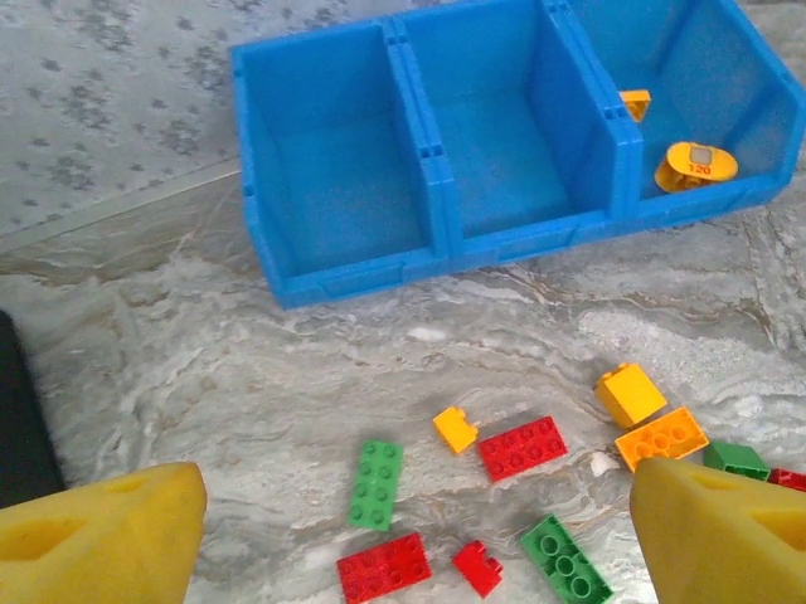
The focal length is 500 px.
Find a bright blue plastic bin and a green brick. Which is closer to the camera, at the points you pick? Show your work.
Bright blue plastic bin: pixel (455, 137), depth ≈ 53.4 cm
Green brick: pixel (552, 550), depth ≈ 35.5 cm
Depths: 35.5 < 53.4
Closer: green brick
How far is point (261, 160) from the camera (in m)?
0.433
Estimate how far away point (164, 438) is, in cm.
42.3
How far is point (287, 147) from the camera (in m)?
0.537
